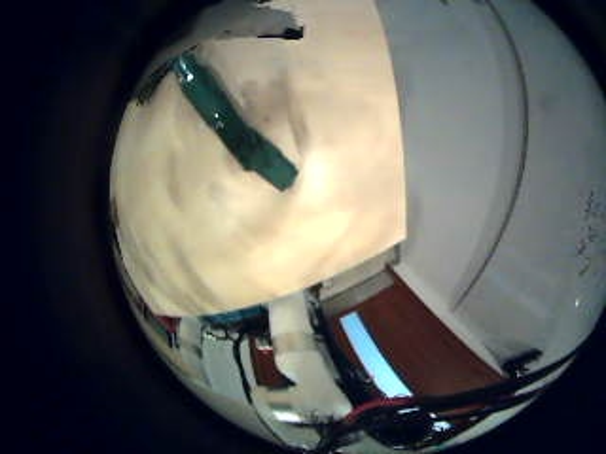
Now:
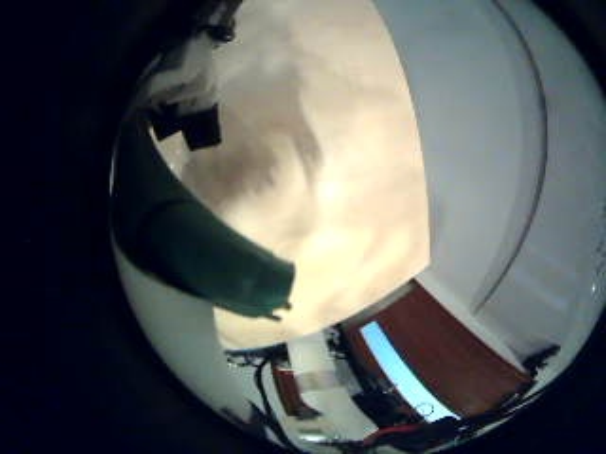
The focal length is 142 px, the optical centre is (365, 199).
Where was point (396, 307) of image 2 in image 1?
[378, 299]
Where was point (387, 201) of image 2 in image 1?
[368, 172]
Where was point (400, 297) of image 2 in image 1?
[382, 290]
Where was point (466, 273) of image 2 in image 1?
[445, 268]
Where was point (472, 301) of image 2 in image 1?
[450, 299]
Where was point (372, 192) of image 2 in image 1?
[357, 162]
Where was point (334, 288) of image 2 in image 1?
[320, 243]
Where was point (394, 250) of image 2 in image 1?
[373, 217]
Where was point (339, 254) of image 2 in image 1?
[328, 210]
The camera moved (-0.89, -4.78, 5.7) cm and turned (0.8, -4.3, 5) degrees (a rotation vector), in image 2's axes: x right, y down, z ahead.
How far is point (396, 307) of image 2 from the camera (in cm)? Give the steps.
Match in image 1: (378, 299)
Lens distortion: too large to triangulate
Depth ≈ 128.6 cm
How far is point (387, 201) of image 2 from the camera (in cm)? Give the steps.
Match in image 1: (368, 172)
Lens distortion: small
With the camera's turn undone = (368, 172) rotated by (-0.8, 4.3, -5) degrees = (376, 173)
Parallax in y = 173 − 201 = -28 px
Pixels from centre = 173 − 199 = -26 px
Depth = (focal length × move down − pixels from centre × move ahead) ÷ parallax = (142 × (-4.78) − (-26) × 5.7) ÷ (-28) = (-678.76 − (-148.2)) ÷ (-28) = -530.56 ÷ (-28) = 18.9 cm
